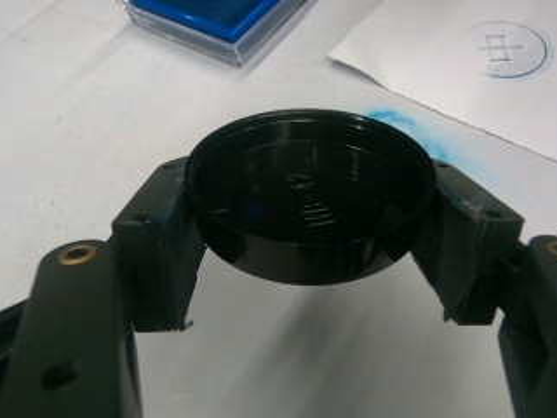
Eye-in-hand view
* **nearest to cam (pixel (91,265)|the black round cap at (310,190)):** pixel (91,265)
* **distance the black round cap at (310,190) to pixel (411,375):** 68mm
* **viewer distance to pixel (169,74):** 205mm
